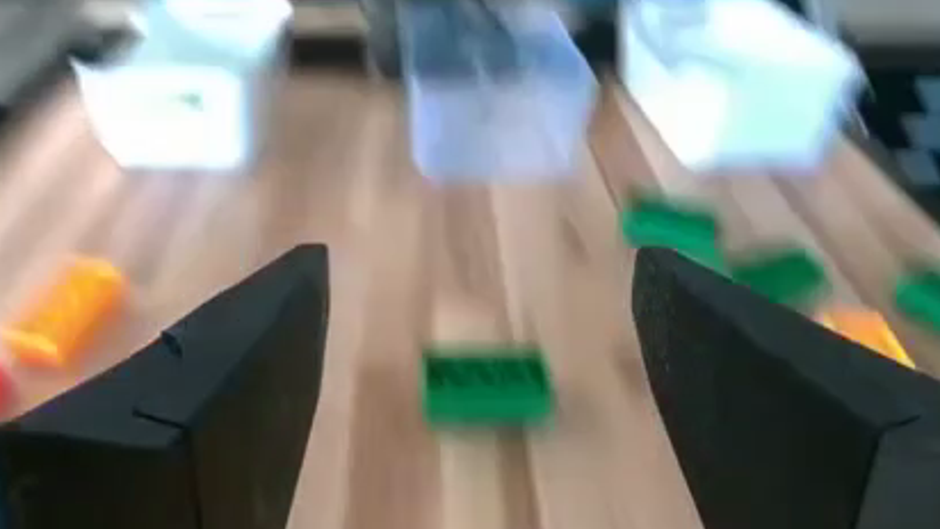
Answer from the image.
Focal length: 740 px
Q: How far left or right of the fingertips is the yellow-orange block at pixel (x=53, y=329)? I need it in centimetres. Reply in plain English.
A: I need to move sideways to line up with the yellow-orange block at pixel (x=53, y=329), and the move is 21.3 centimeters left.
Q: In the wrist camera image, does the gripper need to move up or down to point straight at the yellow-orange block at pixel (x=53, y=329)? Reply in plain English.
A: Going by the hand-eye camera, the hand must shift toward the yellow-orange block at pixel (x=53, y=329) down.
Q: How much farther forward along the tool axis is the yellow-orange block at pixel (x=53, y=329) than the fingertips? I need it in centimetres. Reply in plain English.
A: Measured along the approach axis, the fingertips are short of the yellow-orange block at pixel (x=53, y=329) by 24.4 centimeters.
